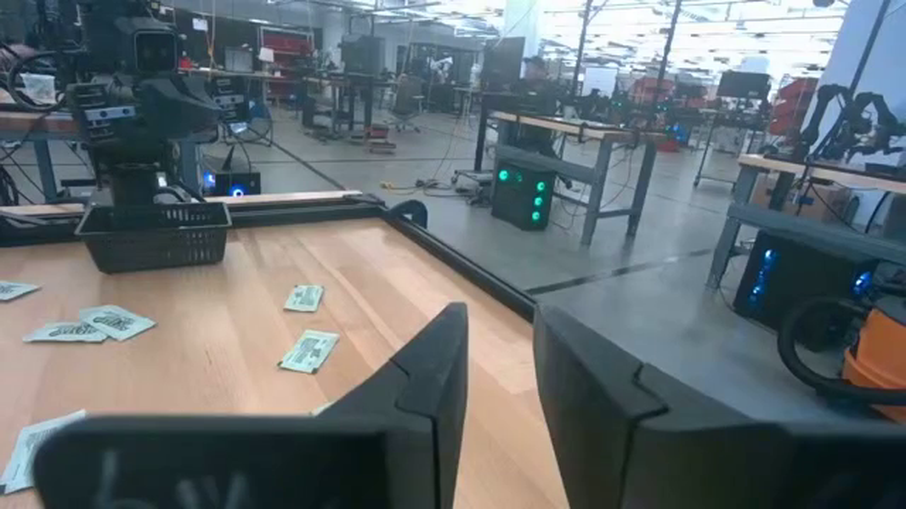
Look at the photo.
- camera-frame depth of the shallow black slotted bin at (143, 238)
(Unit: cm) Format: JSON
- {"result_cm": 51.9}
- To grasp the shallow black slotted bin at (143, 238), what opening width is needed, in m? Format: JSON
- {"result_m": 0.075}
